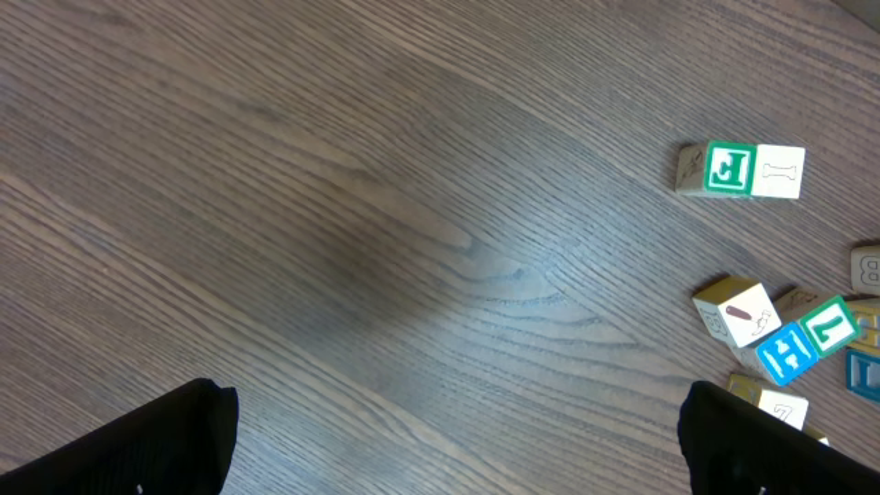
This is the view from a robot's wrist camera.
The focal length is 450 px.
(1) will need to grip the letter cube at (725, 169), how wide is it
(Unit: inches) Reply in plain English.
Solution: The span of the letter cube at (725, 169) from edge to edge is 1.2 in.
